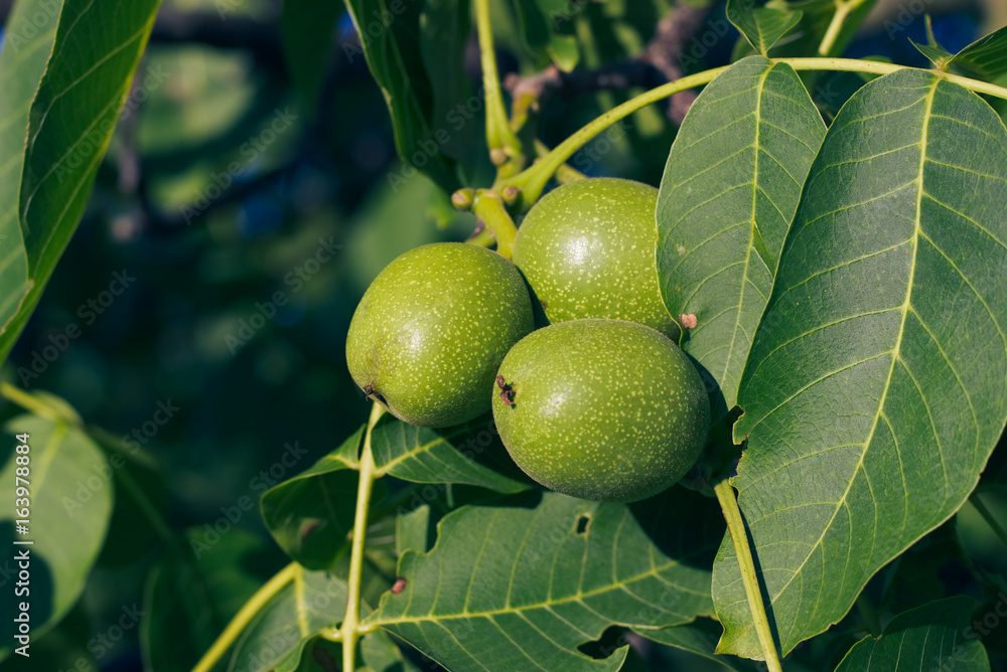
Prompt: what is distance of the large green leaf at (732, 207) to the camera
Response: 244 mm

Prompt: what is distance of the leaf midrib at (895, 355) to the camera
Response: 223 mm

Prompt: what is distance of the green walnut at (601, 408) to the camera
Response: 239 mm

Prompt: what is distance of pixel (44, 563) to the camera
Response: 355 mm

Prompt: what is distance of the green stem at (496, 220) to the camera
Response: 298 mm

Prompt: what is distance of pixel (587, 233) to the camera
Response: 267 mm

